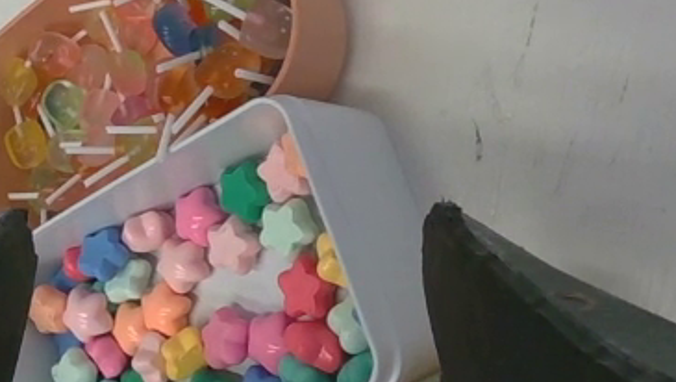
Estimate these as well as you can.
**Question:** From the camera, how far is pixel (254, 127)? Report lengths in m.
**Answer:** 0.279

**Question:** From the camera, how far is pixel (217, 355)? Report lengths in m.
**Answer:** 0.316

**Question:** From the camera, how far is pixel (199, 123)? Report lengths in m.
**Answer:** 0.283

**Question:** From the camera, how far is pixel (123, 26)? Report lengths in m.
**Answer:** 0.342

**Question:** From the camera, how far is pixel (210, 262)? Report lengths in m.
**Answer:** 0.335

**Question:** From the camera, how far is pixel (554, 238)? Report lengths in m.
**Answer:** 0.269

